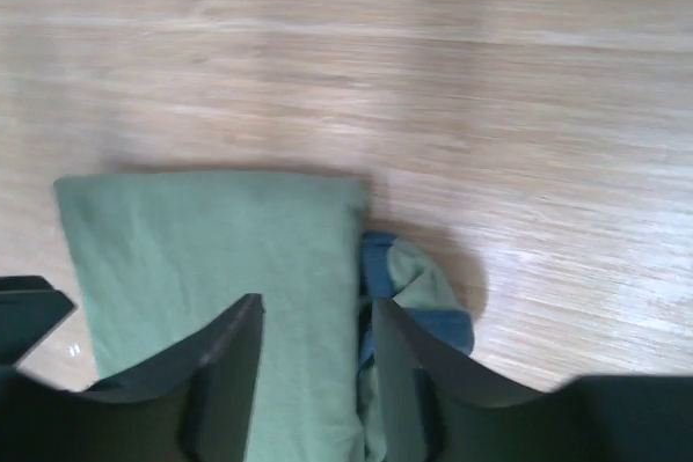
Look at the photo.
The distance between the camera and the green cloth at pixel (168, 248) comes out to 25.2 cm.
Relative to the jaws, the side-to-side position of the green cloth at pixel (168, 248) is 8.4 cm to the left.
